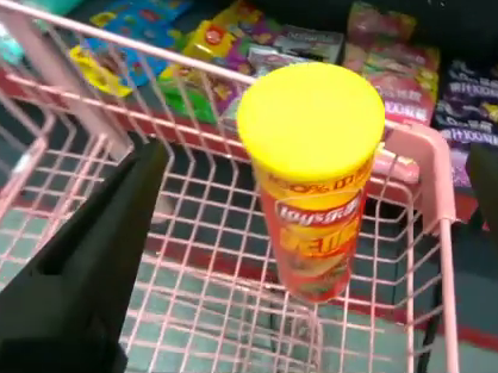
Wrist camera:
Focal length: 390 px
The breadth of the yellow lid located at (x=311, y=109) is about 6.9 centimetres.
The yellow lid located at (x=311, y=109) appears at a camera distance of 18.7 centimetres.
